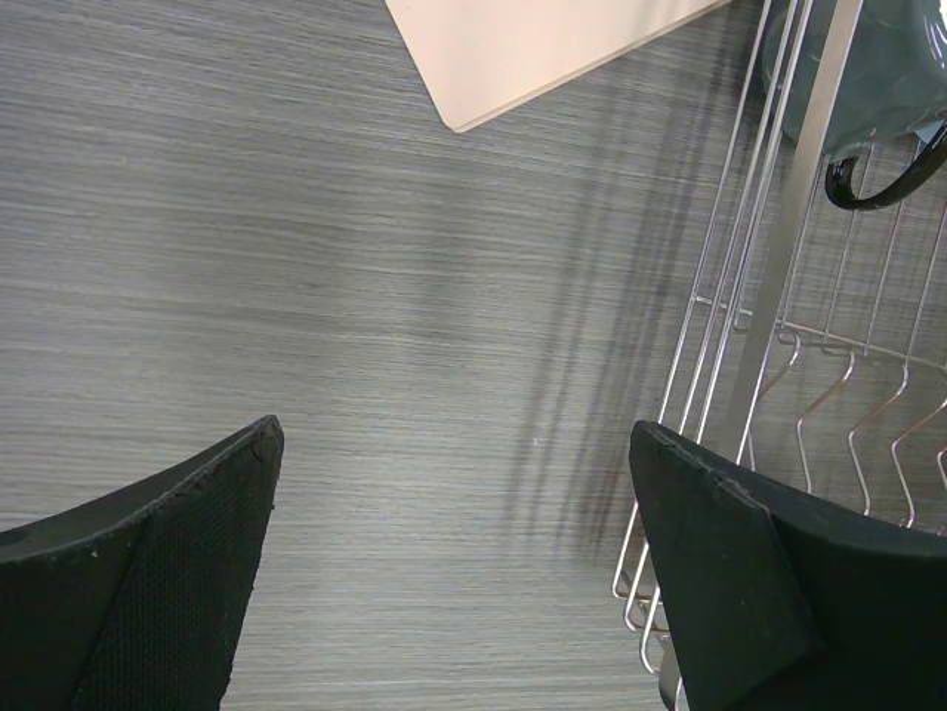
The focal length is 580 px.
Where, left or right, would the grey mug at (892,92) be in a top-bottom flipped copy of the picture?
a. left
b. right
b. right
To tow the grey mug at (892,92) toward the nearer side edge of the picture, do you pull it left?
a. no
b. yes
a. no
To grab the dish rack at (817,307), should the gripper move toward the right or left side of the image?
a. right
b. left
a. right
